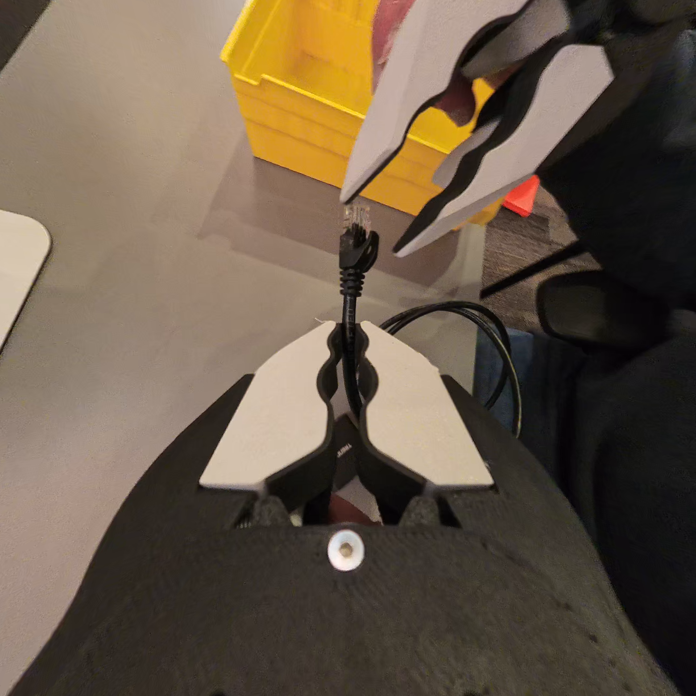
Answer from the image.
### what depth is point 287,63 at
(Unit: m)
About 0.362 metres from the camera.

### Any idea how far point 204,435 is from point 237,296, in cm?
Somewhere around 25.7 centimetres.

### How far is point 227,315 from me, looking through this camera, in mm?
That's 300 millimetres.

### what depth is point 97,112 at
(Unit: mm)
Close to 319 millimetres.

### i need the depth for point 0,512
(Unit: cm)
Estimated at 23.2 centimetres.

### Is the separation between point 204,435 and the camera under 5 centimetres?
no

